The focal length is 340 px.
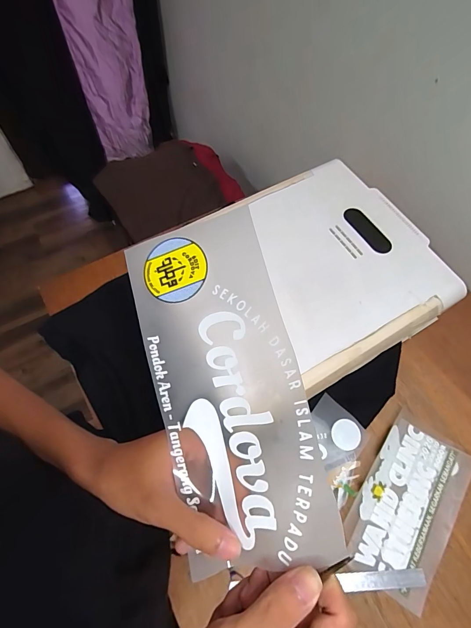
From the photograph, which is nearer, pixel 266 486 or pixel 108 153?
pixel 266 486

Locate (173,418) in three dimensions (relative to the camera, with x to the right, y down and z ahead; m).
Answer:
(-0.046, 0.078, 0.250)

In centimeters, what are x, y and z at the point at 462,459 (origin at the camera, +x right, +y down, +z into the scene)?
(43.8, 28.0, 64.6)

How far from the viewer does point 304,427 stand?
0.710ft

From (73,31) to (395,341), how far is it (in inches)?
76.91

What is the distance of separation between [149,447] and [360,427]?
492mm

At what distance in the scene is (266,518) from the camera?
0.709ft

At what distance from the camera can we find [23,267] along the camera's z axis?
1774mm

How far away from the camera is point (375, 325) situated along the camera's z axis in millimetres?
587

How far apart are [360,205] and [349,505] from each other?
582 millimetres

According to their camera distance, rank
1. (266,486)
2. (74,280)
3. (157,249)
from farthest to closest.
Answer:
(74,280) > (157,249) > (266,486)

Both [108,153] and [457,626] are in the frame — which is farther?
[108,153]

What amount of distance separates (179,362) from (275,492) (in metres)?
0.112

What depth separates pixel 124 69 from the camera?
1.718 meters

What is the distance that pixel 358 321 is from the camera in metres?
0.590

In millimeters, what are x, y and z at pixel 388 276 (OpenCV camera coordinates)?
(288, -71, 634)

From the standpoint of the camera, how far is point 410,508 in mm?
618

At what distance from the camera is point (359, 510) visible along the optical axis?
1.998ft

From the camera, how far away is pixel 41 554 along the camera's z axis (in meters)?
0.305

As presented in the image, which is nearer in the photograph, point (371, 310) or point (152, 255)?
point (152, 255)

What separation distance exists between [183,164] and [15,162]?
1246 mm

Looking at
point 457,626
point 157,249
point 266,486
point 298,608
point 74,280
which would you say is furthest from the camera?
point 74,280

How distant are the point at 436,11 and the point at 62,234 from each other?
178.1 cm
